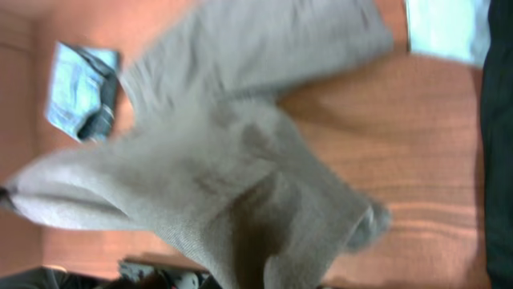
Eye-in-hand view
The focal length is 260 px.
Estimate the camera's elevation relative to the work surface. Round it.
16in

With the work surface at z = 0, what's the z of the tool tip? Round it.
13in

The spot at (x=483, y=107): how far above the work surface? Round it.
0in

